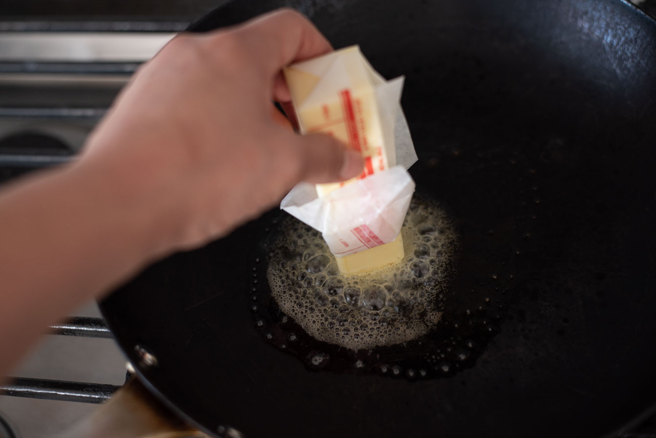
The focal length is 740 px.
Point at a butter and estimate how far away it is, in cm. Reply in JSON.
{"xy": [352, 125], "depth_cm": 33.0}
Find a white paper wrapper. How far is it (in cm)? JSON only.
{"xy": [368, 194], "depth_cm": 34.5}
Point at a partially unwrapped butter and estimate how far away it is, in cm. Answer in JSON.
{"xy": [379, 144], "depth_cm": 33.9}
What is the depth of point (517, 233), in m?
0.39
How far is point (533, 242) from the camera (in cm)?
38.6
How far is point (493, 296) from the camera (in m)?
0.37
